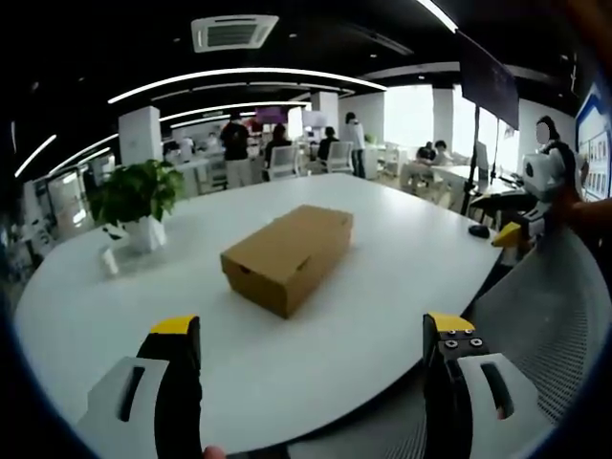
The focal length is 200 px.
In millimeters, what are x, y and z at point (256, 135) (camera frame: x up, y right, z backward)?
(2306, -1399, -4553)

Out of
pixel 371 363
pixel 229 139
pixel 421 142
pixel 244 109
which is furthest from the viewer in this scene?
pixel 244 109

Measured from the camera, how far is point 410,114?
4.335m

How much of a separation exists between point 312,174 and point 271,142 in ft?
3.905

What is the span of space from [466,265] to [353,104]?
6984 millimetres

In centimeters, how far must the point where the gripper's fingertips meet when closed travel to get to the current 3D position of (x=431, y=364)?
8.3

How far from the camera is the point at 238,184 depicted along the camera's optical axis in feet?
9.396

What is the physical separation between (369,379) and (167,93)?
19.331 feet

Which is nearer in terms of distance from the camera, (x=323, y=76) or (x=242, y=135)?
(x=242, y=135)

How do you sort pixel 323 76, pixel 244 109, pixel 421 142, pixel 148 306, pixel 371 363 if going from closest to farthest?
pixel 371 363 < pixel 148 306 < pixel 323 76 < pixel 421 142 < pixel 244 109

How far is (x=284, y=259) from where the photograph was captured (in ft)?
1.132

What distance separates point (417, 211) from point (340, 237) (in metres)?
0.480

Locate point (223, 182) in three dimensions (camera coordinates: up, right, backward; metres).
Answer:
(0.741, -1.454, -3.011)

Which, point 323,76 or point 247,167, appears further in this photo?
point 323,76

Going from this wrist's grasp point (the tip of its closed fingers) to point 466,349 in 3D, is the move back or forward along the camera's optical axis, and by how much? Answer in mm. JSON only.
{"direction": "back", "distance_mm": 67}

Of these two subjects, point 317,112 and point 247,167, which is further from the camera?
point 317,112

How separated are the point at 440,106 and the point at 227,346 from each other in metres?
5.584

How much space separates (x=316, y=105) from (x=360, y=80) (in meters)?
2.049

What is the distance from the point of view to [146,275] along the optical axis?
41.1 centimetres

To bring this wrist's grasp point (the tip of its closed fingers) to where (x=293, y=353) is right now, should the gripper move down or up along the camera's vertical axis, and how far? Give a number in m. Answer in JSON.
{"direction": "down", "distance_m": 0.144}

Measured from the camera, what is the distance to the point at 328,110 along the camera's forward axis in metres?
5.974

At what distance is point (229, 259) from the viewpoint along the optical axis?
0.345m

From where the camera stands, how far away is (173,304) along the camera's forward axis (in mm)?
340

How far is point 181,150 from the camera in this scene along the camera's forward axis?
4.262m

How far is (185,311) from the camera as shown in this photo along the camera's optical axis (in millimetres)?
329

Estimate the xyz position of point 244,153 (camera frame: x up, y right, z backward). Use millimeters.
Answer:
(1090, -1005, -2717)

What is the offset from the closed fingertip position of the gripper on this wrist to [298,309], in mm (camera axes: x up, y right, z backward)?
(-100, -23, -228)
